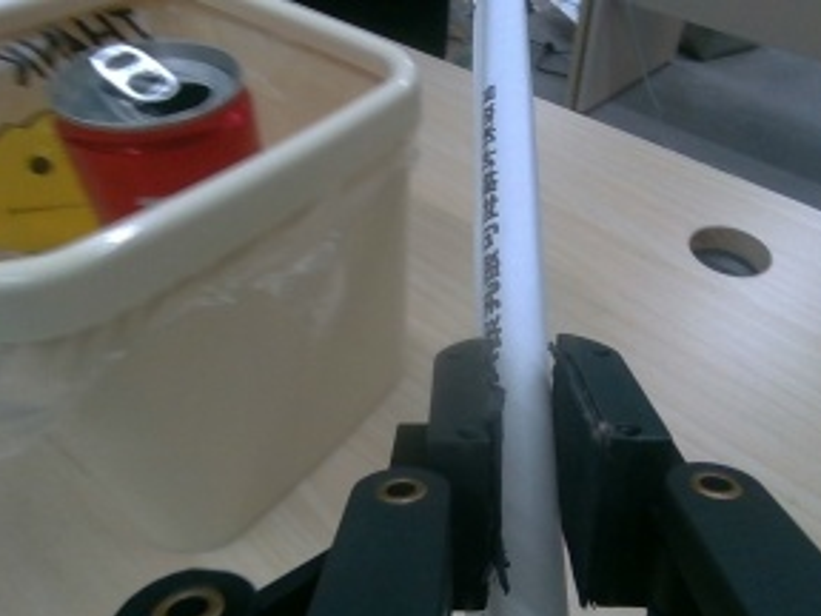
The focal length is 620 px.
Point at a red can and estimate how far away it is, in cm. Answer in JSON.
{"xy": [152, 124], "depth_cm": 16.5}
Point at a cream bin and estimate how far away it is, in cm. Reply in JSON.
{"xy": [289, 258], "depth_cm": 17.8}
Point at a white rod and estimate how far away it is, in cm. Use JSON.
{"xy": [508, 212], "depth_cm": 13.1}
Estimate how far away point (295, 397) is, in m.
0.23
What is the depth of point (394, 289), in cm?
25.4
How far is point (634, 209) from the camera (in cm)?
40.7
